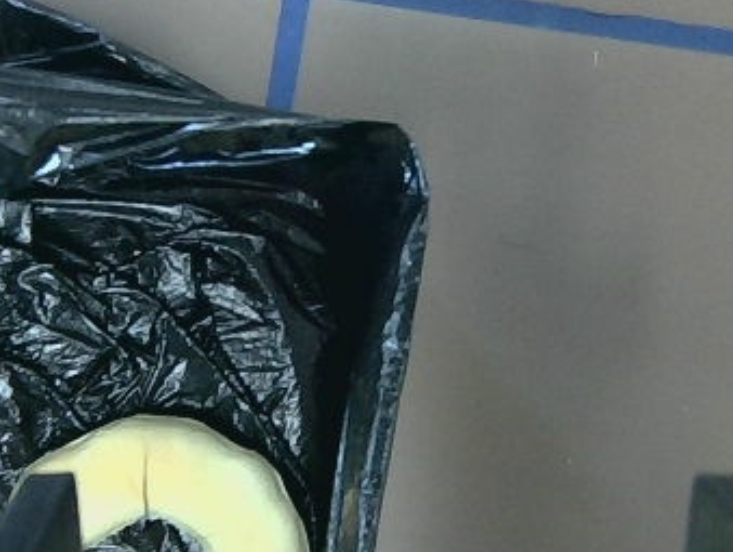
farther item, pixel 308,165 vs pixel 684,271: Pixel 684,271.
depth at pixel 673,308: 37.4 cm.
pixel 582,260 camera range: 37.2 cm.
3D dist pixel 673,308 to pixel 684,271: 1.4 cm.
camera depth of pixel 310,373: 35.4 cm.
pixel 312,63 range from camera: 37.2 cm.
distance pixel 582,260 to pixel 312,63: 12.3 cm.
